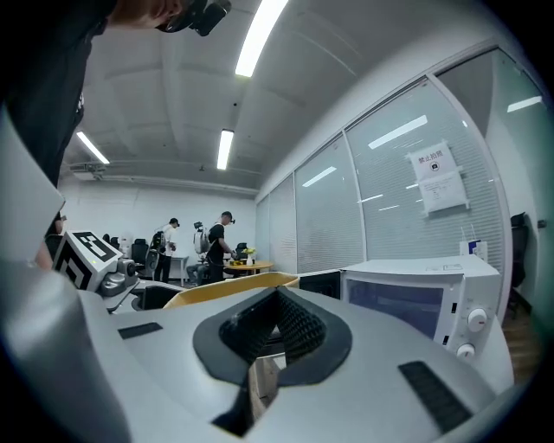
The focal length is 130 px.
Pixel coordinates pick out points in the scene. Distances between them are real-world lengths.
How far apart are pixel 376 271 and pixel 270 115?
9.701ft

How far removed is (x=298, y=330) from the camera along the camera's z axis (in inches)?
2.73

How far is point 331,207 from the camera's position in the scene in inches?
54.27

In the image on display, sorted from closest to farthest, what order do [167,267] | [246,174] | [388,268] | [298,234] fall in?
1. [388,268]
2. [298,234]
3. [167,267]
4. [246,174]

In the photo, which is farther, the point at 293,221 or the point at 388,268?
the point at 293,221

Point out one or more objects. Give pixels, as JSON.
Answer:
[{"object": "microwave", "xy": [424, 298]}]

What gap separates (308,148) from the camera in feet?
5.873

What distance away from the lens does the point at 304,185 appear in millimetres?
1848

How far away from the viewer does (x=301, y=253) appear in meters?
1.789

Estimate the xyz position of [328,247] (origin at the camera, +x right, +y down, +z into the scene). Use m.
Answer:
(0.559, 0.277, 1.377)

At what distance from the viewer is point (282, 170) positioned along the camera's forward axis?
96.88 inches

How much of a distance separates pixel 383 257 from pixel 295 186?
156.1cm

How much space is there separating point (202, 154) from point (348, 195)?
12.094ft

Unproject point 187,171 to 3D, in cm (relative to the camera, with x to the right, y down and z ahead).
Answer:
(-250.3, -141.8, 309.4)

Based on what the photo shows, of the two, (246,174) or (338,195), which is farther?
(246,174)

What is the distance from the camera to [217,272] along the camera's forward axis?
1840 millimetres

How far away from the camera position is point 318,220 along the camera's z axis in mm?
1540

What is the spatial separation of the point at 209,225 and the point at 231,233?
616 mm
